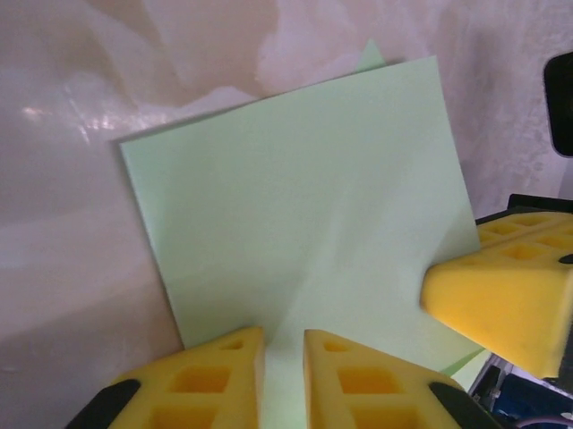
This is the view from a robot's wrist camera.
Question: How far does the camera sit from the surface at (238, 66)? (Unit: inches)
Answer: 2.7 in

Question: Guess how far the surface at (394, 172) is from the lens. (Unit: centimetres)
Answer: 10.7 cm

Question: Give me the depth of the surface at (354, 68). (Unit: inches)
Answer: 3.8 in

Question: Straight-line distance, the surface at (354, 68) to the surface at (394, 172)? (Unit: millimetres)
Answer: 33 mm

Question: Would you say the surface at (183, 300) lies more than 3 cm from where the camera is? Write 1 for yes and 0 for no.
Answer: 1

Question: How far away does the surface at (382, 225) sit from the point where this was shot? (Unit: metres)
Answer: 0.107 m

